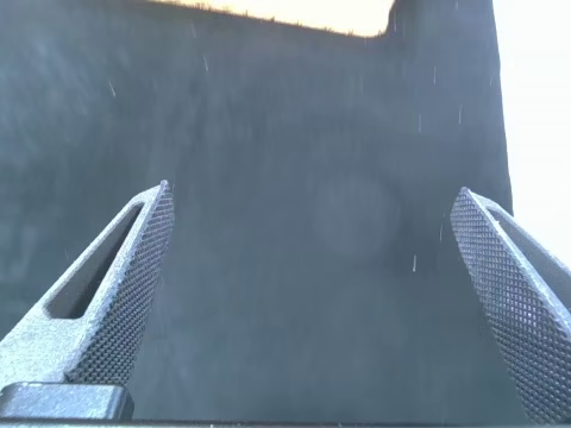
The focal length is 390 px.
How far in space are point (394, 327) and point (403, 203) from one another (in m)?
0.118

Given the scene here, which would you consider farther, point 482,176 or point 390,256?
point 482,176

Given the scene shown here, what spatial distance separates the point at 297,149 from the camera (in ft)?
1.256

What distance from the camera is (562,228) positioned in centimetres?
38.7

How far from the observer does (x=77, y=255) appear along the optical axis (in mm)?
321

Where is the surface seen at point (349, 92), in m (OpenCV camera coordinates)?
(0.067, -0.129, 0.409)

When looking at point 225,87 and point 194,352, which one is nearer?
point 194,352

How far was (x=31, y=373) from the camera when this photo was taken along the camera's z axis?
2.70 inches

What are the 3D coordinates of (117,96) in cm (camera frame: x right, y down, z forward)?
(-16.4, -11.4, 37.6)

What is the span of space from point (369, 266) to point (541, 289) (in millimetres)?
273

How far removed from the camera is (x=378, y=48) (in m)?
0.430

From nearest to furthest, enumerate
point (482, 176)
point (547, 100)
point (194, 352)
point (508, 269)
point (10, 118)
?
point (508, 269) < point (194, 352) < point (10, 118) < point (482, 176) < point (547, 100)

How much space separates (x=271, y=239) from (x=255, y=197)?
43mm

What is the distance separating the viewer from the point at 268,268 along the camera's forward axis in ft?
1.138

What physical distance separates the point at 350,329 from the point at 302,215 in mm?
111

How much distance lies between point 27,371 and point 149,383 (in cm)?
27.3

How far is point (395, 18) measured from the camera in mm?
445

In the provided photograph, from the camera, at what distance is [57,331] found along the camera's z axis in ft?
0.252

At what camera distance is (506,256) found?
10.3cm

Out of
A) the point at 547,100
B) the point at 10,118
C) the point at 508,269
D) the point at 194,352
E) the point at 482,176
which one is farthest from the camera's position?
the point at 547,100

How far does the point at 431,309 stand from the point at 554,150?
0.750 ft

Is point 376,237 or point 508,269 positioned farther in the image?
point 376,237

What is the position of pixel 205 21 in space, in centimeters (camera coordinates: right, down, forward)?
(-8.6, -20.6, 41.3)
